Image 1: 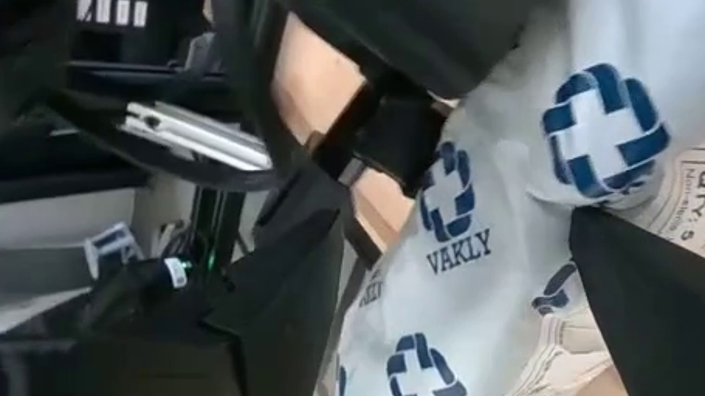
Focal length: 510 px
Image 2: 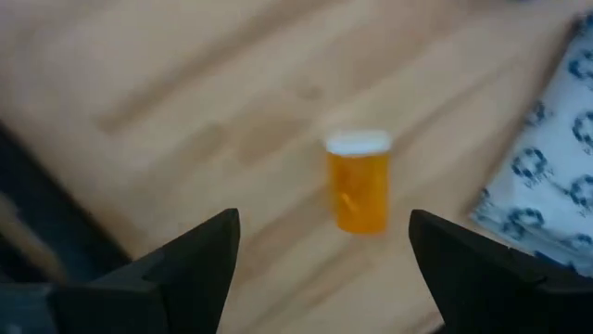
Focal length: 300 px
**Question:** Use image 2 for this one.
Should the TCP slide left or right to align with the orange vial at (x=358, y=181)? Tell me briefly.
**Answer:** Right, that's it.

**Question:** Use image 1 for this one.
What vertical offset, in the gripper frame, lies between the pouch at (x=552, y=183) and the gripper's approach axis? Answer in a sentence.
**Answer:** It's 1.5 cm up.

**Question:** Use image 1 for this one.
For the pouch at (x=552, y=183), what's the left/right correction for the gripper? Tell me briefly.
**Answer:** Approximately 1.4 cm right.

